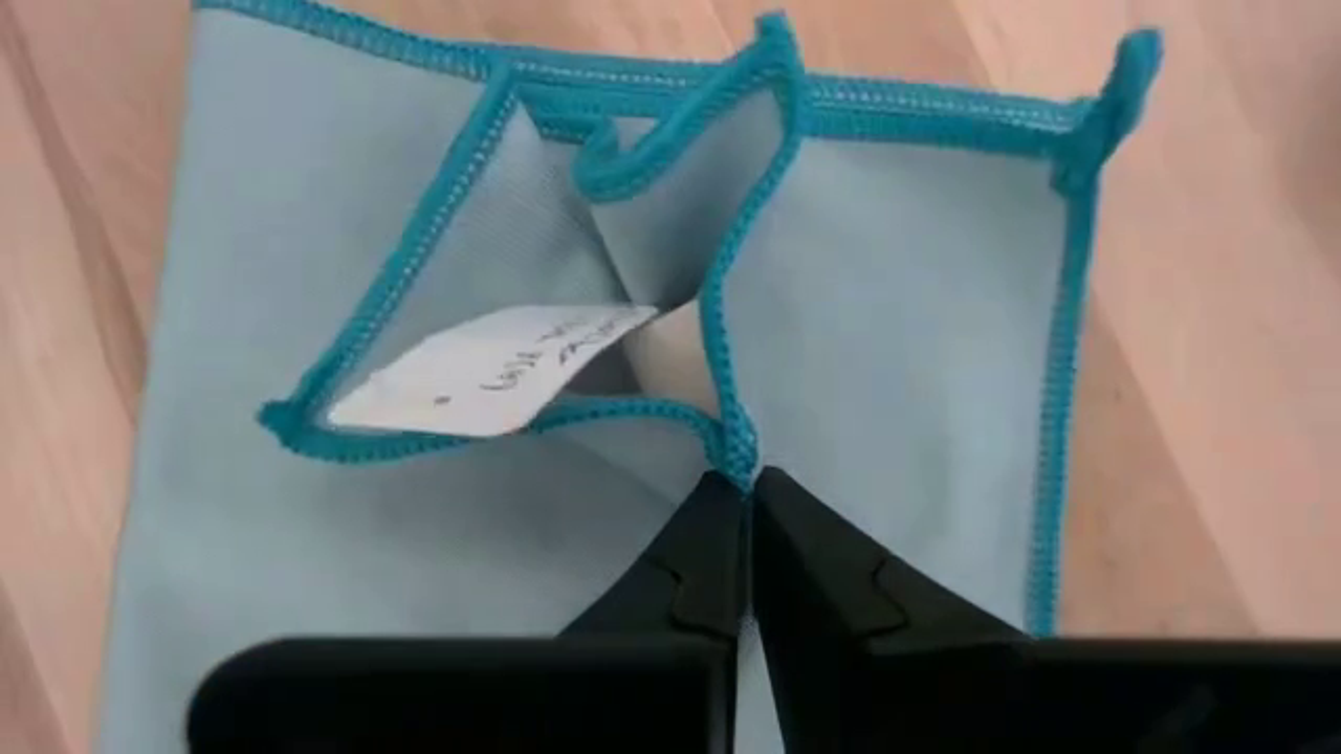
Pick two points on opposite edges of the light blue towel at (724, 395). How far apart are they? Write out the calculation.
Physical span ≈ 19.0 cm
Opposite edges: (151, 375), (1066, 407)
Span in the image = sqrt((1066 - 151)^2 + (407 - 375)^2) = 916 px
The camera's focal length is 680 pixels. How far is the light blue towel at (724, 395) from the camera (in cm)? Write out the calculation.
Distance from the camera = focal length * physical span / span in the image = 680 * 19.0 / 916 = 14.1 cm
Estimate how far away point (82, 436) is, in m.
0.143
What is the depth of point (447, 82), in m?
0.140
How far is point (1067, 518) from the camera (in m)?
0.141
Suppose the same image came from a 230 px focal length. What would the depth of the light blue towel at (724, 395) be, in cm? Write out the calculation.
Distance from the camera = focal length * physical span / span in the image = 230 * 19.0 / 916 = 4.8 cm
